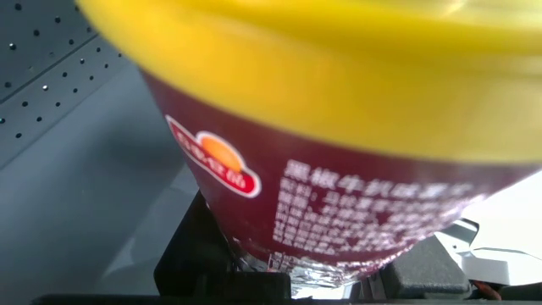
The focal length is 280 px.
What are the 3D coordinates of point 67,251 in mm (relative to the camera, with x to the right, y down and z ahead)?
(-182, 85, 246)

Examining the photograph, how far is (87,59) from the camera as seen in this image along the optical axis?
31.9 centimetres

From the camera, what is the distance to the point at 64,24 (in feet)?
0.92

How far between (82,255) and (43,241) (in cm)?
3.8

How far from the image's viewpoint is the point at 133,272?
244mm

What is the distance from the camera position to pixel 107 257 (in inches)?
9.76

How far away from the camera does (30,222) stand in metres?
0.26

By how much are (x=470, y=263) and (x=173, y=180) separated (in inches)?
16.73

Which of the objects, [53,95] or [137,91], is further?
[137,91]

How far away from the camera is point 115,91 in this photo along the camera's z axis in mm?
358

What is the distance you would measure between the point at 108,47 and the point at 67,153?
138 millimetres

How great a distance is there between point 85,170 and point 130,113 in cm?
8.8

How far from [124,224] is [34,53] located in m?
0.18

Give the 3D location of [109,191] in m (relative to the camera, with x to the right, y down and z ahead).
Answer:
(-0.164, 0.037, 0.281)

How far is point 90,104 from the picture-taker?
0.34m

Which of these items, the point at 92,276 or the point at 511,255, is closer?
the point at 92,276

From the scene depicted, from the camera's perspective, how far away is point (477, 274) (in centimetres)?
39.1

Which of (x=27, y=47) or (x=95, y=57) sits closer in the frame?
(x=27, y=47)

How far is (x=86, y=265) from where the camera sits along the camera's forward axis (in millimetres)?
242

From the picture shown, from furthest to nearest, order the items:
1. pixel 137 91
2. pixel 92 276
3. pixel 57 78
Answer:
1. pixel 137 91
2. pixel 57 78
3. pixel 92 276

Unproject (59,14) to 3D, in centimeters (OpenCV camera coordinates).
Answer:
(-20.8, -13.8, 27.1)

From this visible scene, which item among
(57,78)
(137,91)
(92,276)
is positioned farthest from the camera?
(137,91)

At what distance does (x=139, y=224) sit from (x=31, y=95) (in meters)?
0.17
